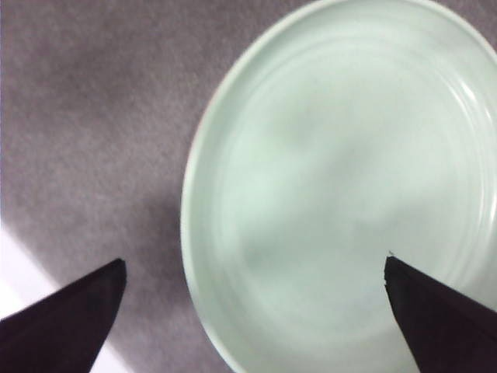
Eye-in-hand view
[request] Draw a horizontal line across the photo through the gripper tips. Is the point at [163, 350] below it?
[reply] Yes.
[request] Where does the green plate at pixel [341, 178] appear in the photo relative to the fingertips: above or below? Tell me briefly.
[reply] The green plate at pixel [341, 178] appears above the fingertips in the photo.
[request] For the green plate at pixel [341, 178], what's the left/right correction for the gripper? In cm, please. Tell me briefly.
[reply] About 4.9 centimeters to the right, I think.
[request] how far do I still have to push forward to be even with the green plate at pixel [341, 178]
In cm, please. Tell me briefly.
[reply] Looks like 8.5 centimeters.
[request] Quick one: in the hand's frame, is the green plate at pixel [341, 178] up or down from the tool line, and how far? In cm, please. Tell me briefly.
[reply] 0.3 centimeters up.
